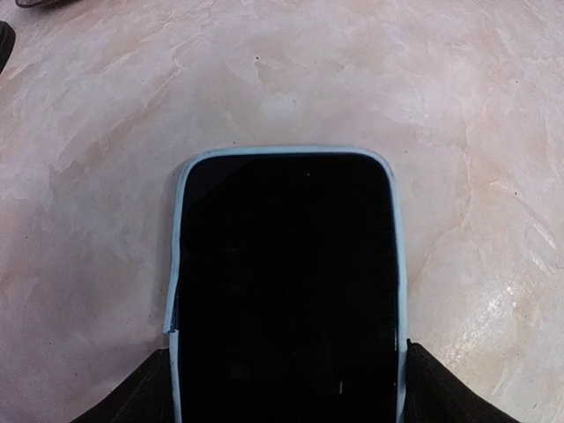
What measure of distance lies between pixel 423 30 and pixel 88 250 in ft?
0.635

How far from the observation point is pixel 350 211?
99 mm

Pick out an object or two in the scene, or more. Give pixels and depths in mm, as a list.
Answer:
- phone [286, 291]: 94 mm

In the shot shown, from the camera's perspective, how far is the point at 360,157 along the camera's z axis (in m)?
0.103

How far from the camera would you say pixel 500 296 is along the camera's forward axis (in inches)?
3.93

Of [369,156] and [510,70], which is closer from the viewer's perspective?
[369,156]

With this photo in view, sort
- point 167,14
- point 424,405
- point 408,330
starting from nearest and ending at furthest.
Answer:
1. point 424,405
2. point 408,330
3. point 167,14

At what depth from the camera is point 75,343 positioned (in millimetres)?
98

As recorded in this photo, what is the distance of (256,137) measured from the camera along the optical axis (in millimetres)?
119

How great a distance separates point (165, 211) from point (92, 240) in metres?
0.035

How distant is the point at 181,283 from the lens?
0.096m

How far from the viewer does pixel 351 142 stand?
11.8cm

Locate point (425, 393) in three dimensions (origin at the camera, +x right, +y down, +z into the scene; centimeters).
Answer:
(3.9, 5.0, 6.9)

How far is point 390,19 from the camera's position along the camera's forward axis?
0.453ft

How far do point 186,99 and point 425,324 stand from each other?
132 millimetres

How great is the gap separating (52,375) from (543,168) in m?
0.245

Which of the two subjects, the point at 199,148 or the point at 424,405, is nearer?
the point at 424,405

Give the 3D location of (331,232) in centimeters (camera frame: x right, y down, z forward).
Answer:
(1.6, 0.6, 9.8)
